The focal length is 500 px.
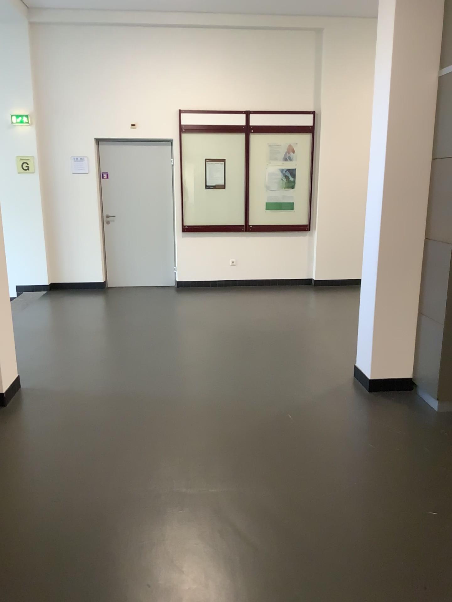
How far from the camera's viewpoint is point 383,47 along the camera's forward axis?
3086 millimetres

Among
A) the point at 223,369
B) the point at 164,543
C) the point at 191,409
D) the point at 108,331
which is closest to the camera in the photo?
the point at 164,543

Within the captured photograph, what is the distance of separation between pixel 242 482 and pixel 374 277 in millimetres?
1663

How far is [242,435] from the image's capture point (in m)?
2.94

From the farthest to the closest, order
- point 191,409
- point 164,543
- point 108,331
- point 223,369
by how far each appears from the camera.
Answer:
point 108,331 → point 223,369 → point 191,409 → point 164,543

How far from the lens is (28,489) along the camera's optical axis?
95.3 inches

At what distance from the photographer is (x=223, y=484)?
96.7 inches

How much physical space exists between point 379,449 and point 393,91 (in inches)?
84.9

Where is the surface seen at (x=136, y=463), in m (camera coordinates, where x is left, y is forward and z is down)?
(0.47, 2.63, 0.86)

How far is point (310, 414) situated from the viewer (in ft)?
10.6

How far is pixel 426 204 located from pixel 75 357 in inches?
116

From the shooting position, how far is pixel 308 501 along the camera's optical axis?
233cm

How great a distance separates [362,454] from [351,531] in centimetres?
66

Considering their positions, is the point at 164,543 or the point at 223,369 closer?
the point at 164,543

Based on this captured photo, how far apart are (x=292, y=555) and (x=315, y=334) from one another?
9.84 ft

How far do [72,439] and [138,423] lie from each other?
0.40 metres

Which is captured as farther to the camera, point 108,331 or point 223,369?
point 108,331

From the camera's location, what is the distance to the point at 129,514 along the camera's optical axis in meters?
2.22

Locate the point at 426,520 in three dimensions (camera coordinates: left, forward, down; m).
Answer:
(-0.88, 2.21, 0.97)

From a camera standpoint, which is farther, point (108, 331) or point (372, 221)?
point (108, 331)

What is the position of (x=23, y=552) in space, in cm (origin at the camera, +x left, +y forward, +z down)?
(81, 201, 101)

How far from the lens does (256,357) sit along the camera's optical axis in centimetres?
422

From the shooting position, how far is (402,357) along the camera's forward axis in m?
3.54
